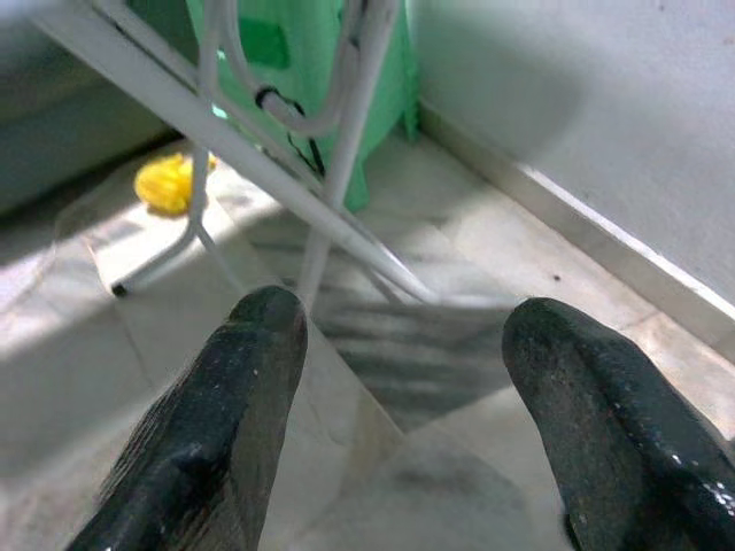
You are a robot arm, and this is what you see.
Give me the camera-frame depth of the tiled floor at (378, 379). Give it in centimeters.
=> 79.9
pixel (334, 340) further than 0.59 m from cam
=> Yes
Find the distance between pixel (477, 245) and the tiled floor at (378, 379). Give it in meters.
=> 0.340
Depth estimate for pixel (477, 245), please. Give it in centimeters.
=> 93.4
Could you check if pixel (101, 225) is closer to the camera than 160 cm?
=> Yes
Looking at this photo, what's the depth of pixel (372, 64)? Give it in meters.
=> 0.429
